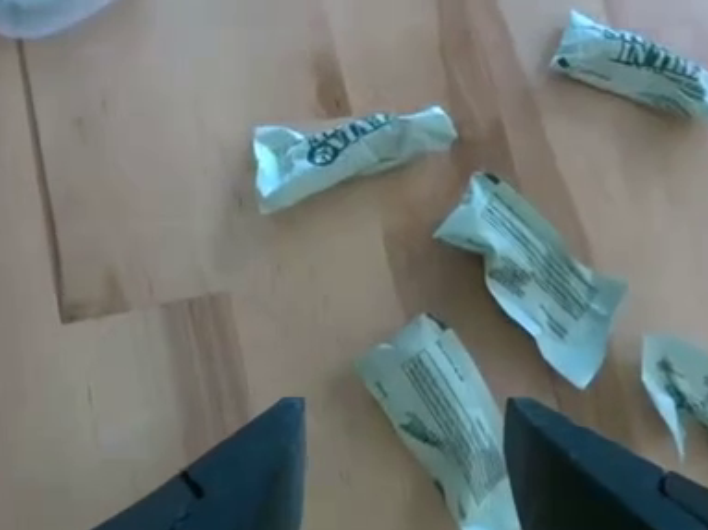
Cropping slivers off the image's lower edge, which object is lost sooner, the green-and-white wrapper near [607, 56] or the stray wrapper near [557, 296]?
The stray wrapper
Scrolling through this picture from its upper end, which of the green-and-white wrapper near [607, 56] or the stray wrapper near [557, 296] do you come across first?
The green-and-white wrapper
The green-and-white wrapper near [607, 56] lands on which side, left or right, if the image is flipped side-to-side?
Left
Should a person facing the camera turn left to look at the stray wrapper near [557, 296]?
Yes
If the gripper sweeps from the far left of the camera view to the far right, does it pass the stray wrapper near [557, 296] after or before passing its current position?
After
